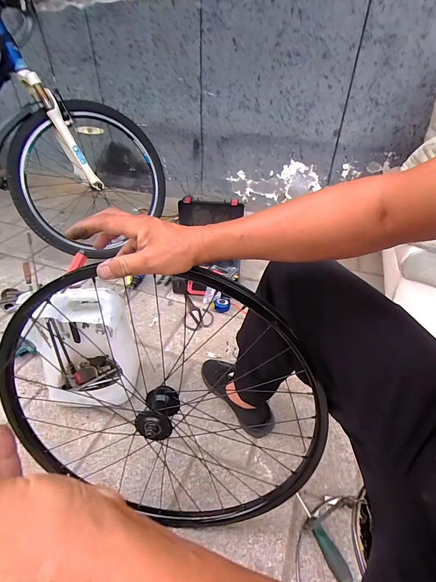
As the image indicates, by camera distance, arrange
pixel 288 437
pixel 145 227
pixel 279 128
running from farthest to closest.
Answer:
1. pixel 279 128
2. pixel 288 437
3. pixel 145 227

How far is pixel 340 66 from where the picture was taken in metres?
1.246

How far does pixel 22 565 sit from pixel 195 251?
305 mm

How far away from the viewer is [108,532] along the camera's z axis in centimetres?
18.2

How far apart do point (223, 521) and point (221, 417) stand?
0.246 metres

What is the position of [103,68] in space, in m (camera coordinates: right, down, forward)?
(-0.568, -1.103, 1.469)

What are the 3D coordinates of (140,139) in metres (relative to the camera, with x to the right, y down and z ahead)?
(-0.346, -0.679, 1.327)

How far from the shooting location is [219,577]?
186mm

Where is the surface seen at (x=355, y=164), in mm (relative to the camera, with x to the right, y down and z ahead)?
(677, -620, 1455)

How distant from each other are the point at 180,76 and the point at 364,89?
0.832 m

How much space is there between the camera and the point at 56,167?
1158 mm

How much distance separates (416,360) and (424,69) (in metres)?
1.279

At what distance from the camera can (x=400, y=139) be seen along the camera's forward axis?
4.277 ft

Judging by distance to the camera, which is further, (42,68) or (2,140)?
(42,68)

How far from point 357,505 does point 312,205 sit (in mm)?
425

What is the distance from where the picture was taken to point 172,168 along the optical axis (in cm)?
176.3

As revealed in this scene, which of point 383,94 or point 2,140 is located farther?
point 383,94

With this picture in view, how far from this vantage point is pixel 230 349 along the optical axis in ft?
3.277

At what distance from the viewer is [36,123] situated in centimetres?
104.7

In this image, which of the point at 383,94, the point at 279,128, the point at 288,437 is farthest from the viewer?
the point at 279,128

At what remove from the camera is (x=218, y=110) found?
1.453m

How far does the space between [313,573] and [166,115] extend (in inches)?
70.25

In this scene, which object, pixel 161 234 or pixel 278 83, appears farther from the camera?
pixel 278 83
